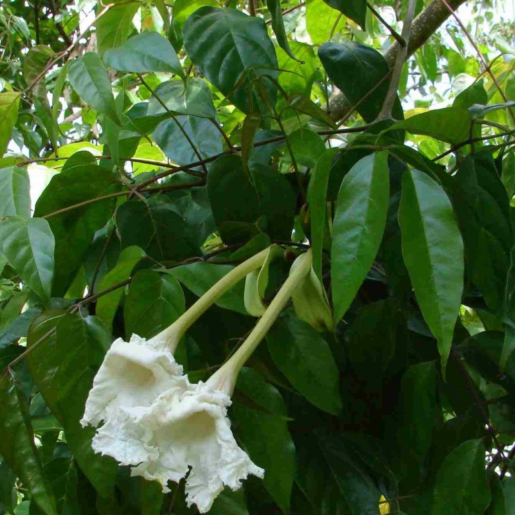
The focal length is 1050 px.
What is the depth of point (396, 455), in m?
0.784
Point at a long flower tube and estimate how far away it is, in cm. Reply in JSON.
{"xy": [188, 421], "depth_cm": 60.1}
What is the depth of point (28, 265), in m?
0.719
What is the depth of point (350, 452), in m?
0.786
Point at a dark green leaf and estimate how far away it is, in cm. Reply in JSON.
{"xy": [432, 254], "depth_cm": 63.0}
